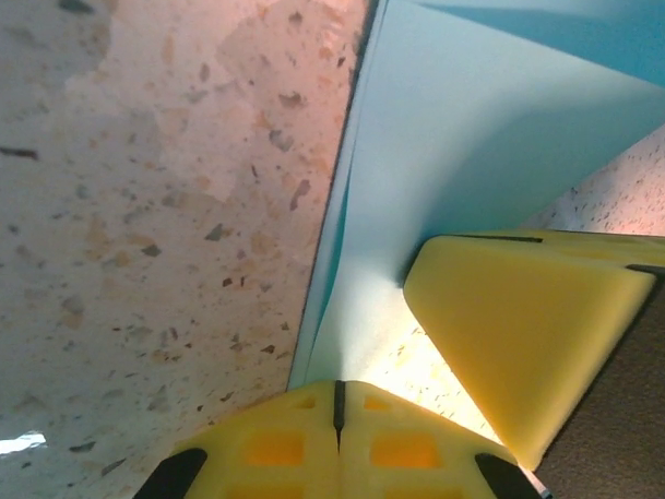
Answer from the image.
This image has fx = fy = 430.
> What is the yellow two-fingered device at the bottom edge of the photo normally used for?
It is used for gripping and picking up objects.
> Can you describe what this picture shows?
A yellow gripper at the bottom edge points at folded light blue material on a speckled surface, with a yellow and dark brown object lying to the right.
> Say the depth of the point at (580, 319).
about 0.061 m
